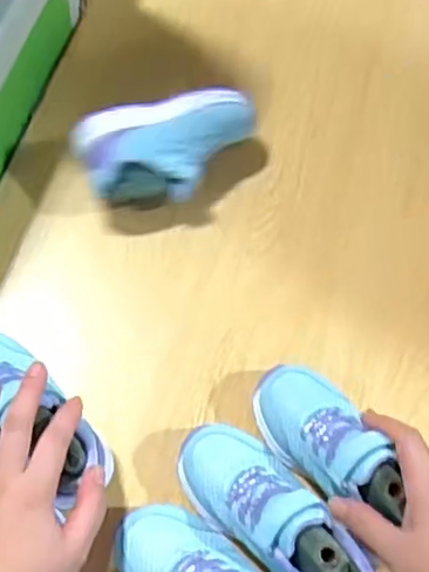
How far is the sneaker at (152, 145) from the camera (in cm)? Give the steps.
Edges: (74, 154), (256, 119)
Actual size parallel to the image plane: about 17.0 cm
Apparent size = sqrt((256 - 74)^2 + (154 - 119)^2) = 185 px
Focal length: about 690 px
Depth = focal length * actual size / apparent size = 690 * 17.0 / 185 = 63.4 cm
